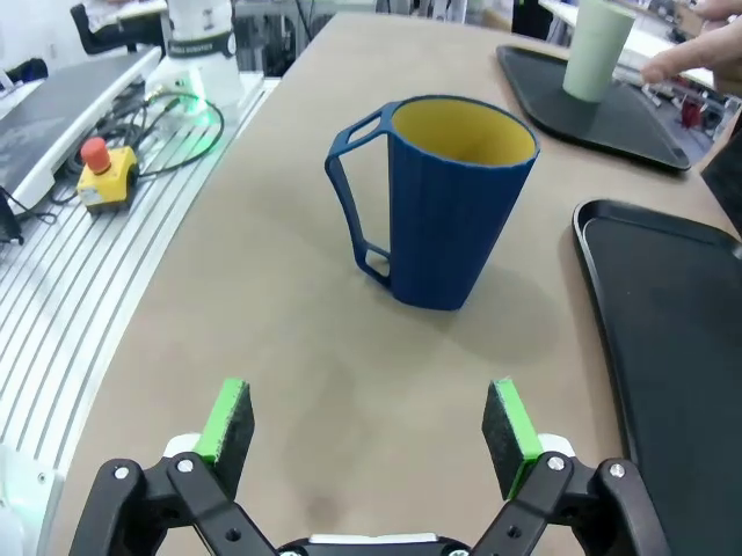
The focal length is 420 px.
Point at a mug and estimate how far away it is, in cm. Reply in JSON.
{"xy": [452, 204], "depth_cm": 19.2}
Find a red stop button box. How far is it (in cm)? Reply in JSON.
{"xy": [103, 174], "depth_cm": 48.4}
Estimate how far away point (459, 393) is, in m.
0.234
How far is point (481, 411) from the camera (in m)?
0.227
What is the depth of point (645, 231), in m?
0.345
